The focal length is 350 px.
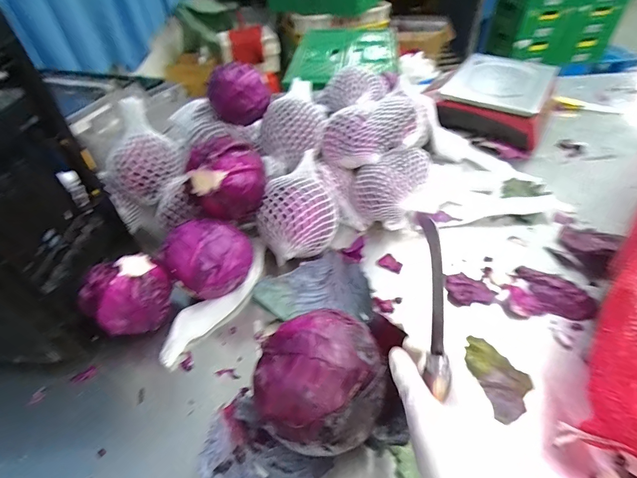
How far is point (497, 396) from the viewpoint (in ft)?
1.413

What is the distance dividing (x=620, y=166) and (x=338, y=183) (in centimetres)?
67.4

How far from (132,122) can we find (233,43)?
2019mm

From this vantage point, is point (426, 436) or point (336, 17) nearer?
point (426, 436)

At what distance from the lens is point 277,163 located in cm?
65.3

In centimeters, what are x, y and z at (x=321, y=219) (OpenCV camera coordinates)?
(0.4, -3.1, 56.7)

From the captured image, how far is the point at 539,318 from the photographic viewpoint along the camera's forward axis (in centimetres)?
51.8

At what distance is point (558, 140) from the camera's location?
87.3 cm

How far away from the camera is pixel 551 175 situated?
76.4 cm

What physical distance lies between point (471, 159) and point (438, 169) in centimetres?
9.7

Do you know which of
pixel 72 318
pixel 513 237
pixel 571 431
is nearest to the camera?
pixel 571 431

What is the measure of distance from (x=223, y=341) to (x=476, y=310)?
0.385 meters

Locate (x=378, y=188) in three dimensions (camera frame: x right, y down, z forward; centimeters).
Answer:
(10.7, -8.9, 61.3)

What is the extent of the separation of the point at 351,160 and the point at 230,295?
316mm

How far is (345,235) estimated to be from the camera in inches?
28.44

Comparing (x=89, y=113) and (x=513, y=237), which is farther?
(x=89, y=113)

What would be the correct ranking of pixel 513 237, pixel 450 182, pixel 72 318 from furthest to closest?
1. pixel 450 182
2. pixel 513 237
3. pixel 72 318

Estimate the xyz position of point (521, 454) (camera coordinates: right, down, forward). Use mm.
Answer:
(231, 245, 396)

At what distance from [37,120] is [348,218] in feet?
1.614

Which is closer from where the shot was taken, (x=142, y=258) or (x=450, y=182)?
(x=142, y=258)

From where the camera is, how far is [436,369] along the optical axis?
0.892 feet

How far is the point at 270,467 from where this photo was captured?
1.299 ft

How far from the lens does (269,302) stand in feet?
1.652
